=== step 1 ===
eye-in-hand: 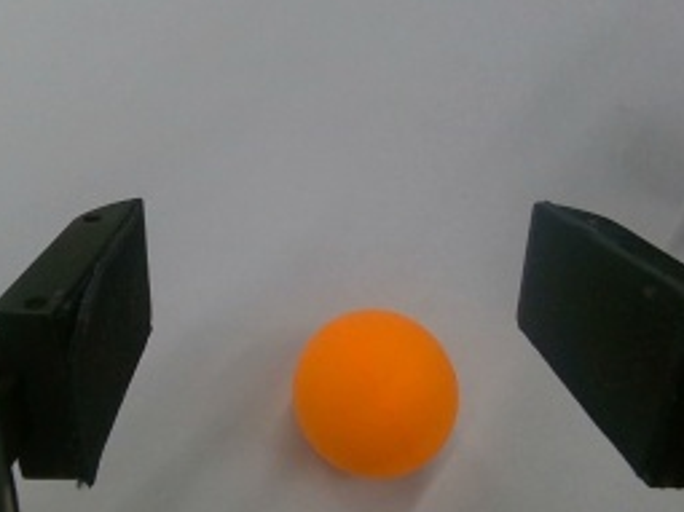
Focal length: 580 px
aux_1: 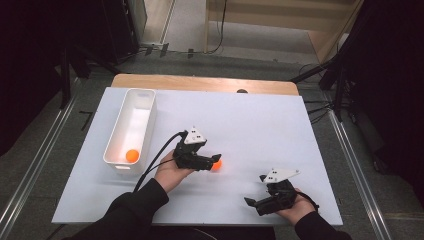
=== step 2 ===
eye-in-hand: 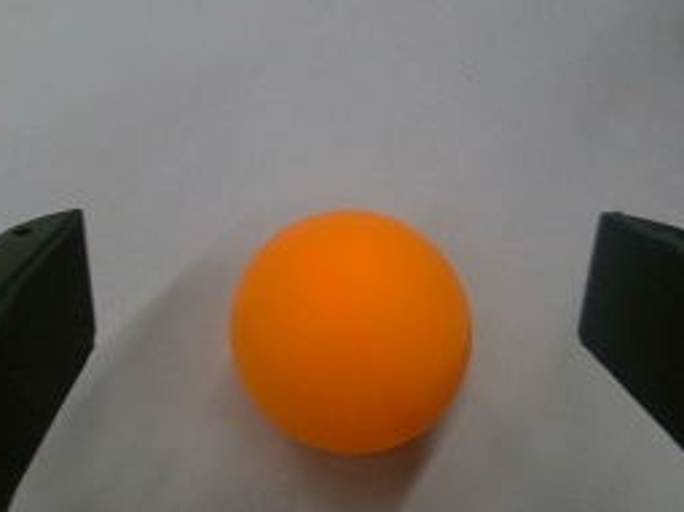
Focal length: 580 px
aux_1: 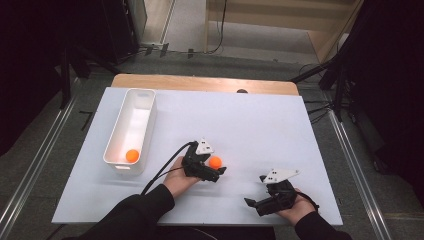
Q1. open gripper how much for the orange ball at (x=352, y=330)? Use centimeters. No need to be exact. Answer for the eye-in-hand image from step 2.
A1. 4 cm.

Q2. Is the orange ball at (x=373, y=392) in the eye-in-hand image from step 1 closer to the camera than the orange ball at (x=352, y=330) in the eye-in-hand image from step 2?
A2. No.

